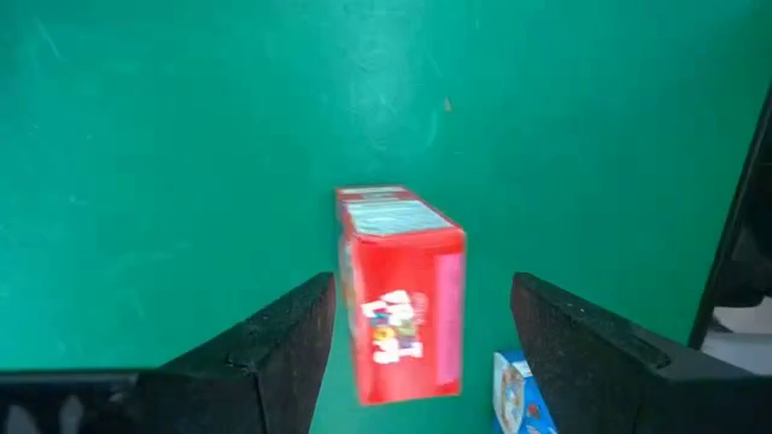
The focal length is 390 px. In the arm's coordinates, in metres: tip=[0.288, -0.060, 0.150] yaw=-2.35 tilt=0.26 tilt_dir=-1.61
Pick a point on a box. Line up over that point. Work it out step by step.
Box: at (403, 241)
Going straight down, the gripper lands at: (402, 260)
Error right in the picture ≈ 0.001 m
Error up in the picture ≈ 0.006 m
Picture right, in the arm's axes = (cos(yaw), sin(yaw)) = (cos(-2.35), sin(-2.35)) = (-0.703, -0.711)
Picture up, in the arm's axes = (-sin(yaw), cos(yaw)) = (0.711, -0.703)
Move = error right × picture right + error up × picture up = 0.001 × (-0.703, -0.711) + 0.006 × (0.711, -0.703) = (0.004, -0.005) m
Target = tip + move = (0.288, -0.060) + (0.004, -0.005) = (0.292, -0.065) m
Length of the move = √(0.004² + (-0.005)²) = 0.006 m
Lined up already (within 0.02 m)? 0.006 < 0.02, so yes
